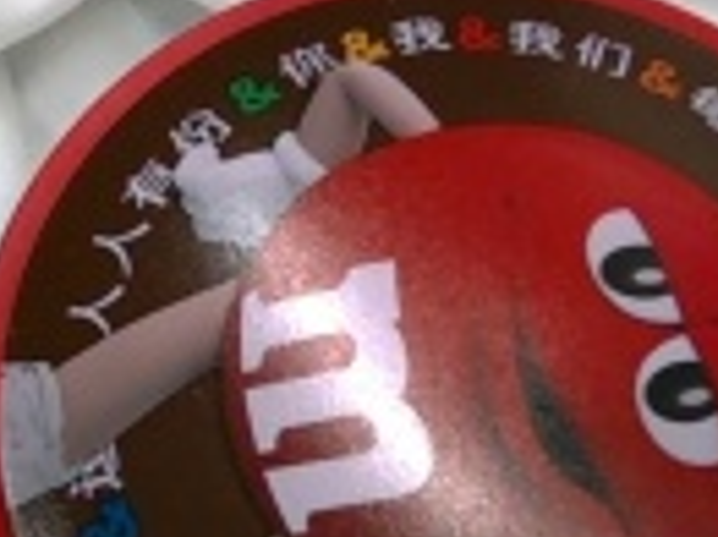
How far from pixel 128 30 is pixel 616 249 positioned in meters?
0.164

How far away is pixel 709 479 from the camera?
0.075 metres

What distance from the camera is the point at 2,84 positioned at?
21.5 centimetres

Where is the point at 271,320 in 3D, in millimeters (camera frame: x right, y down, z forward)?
(-6, 3, 77)

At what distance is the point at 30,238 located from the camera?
78 mm

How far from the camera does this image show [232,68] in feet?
0.278

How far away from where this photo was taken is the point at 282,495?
72mm

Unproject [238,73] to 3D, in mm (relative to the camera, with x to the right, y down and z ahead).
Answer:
(-9, -14, 85)

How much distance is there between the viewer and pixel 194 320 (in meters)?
0.077

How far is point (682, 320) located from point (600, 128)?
0.015 m

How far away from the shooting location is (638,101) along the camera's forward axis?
0.282 feet

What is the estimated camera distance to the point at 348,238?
0.080 metres

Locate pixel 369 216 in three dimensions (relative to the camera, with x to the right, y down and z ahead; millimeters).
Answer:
(1, -3, 81)

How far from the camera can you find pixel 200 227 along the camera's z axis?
0.080 meters
